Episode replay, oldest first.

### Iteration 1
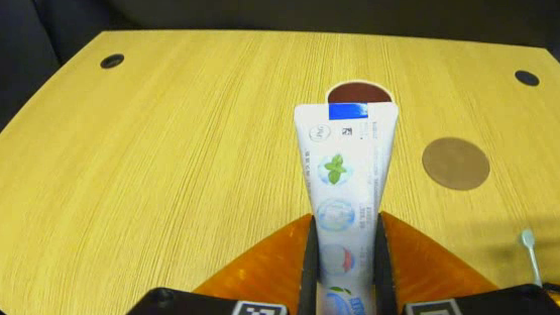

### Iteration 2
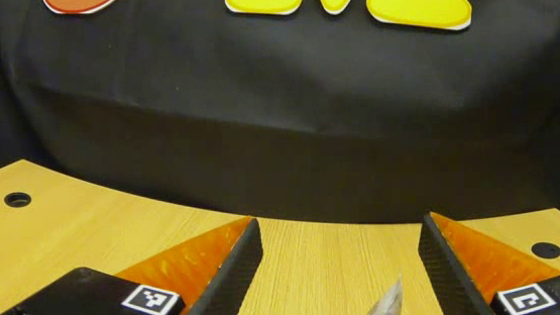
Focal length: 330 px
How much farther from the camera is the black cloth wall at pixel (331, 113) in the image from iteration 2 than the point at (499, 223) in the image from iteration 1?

132 mm

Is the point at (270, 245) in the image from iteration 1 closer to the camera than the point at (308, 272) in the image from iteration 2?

Yes

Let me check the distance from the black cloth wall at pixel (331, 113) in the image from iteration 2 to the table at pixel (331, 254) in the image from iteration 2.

221 mm

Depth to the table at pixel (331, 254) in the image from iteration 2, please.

414 mm

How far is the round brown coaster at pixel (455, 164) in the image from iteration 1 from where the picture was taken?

360 mm

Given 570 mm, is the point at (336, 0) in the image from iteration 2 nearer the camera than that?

Yes

